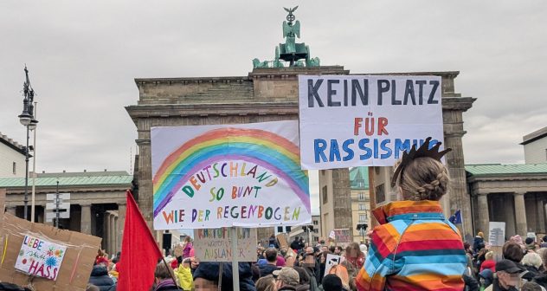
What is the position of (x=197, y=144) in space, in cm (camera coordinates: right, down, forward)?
(-96, -2, 740)

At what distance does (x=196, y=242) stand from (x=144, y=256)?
1398mm

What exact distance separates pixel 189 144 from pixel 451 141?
48.2 meters

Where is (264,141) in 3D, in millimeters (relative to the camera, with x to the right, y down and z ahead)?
(-117, -50, 7531)

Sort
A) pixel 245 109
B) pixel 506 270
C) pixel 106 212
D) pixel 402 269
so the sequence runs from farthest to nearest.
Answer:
pixel 106 212 → pixel 245 109 → pixel 506 270 → pixel 402 269

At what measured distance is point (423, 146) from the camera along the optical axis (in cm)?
316

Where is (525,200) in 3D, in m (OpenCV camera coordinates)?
(25.68, 5.59, 59.38)

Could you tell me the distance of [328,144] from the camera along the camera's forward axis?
766 centimetres

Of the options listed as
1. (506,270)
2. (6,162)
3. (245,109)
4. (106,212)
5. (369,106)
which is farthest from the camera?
(6,162)

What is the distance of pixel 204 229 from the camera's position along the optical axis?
24.2 feet

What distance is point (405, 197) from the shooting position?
10.1 ft

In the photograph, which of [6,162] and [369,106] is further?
[6,162]

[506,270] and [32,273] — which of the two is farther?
[32,273]

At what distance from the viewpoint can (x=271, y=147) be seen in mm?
7543

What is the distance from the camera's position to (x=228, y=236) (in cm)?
732

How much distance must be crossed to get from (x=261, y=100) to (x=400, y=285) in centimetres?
4837

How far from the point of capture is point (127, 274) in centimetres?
559

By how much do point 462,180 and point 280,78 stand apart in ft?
60.5

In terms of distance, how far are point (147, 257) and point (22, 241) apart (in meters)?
3.29

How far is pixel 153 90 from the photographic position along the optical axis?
169 feet

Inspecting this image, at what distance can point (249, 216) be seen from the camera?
7.18 metres

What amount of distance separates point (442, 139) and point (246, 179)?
2508mm

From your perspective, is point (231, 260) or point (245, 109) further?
point (245, 109)
